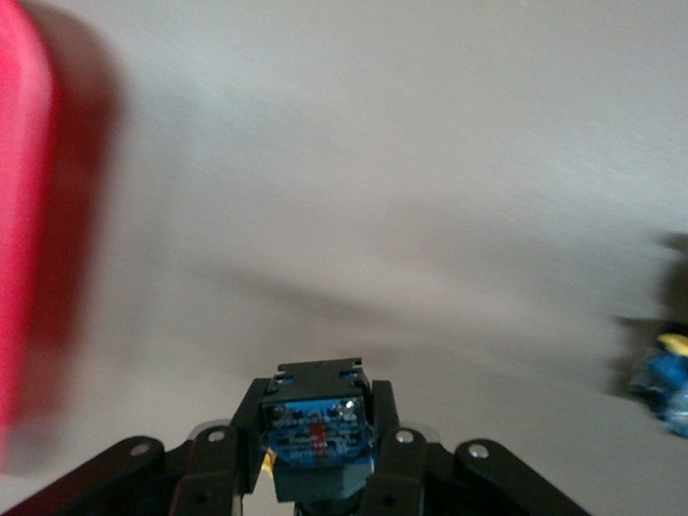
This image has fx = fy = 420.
[request] Which one is closer to the lens, the held button located at (320,425) or point (555,312), in this image?
[reply] held button located at (320,425)
[request] Which of point (211,405) and point (402,211) is at the front, depth-wise?
[reply] point (402,211)
[request] Relative to the camera, is point (445,86) nearer than point (245,445)? (Y/N)
[reply] N
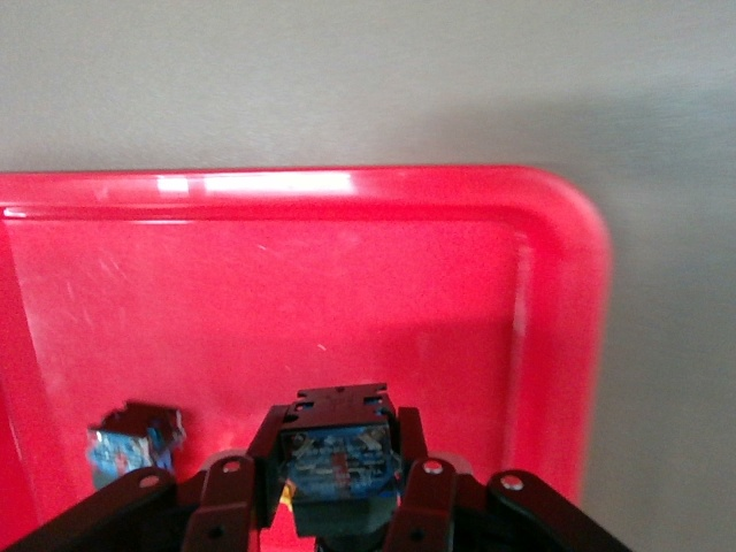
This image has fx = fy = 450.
[request] Which one is closer to the lens, the blue-bodied button located at (336,460) or the red tray located at (288,288), in this image?
[reply] blue-bodied button
[request] Which of point (633,507) and point (25,369) is at the front, depth-wise?
[reply] point (633,507)
[request] Relative to the camera, is point (558,412) nearer than point (78,519)? (Y/N)
[reply] N
